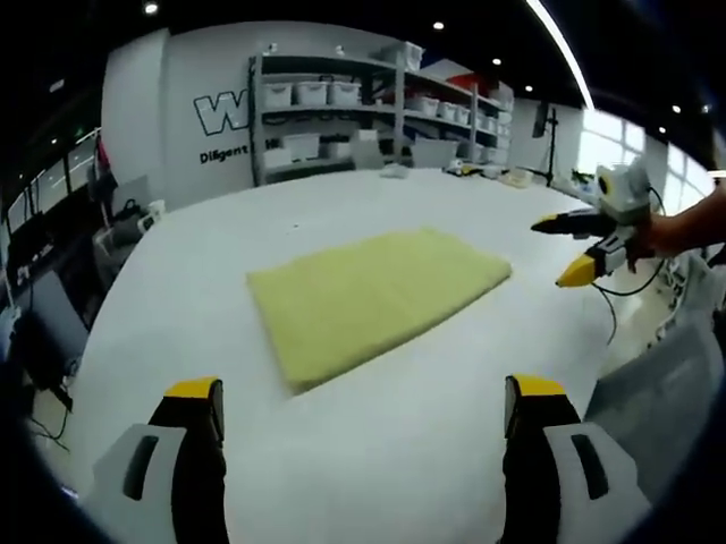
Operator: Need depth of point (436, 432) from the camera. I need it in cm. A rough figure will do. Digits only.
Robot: 16
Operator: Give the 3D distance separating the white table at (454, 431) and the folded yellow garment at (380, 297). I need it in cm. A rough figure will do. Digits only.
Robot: 18
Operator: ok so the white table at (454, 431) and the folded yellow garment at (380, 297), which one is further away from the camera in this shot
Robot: folded yellow garment
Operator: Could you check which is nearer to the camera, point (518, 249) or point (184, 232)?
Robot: point (518, 249)
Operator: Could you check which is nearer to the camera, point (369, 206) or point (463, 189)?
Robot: point (369, 206)
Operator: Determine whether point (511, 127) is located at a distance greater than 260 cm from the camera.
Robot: yep
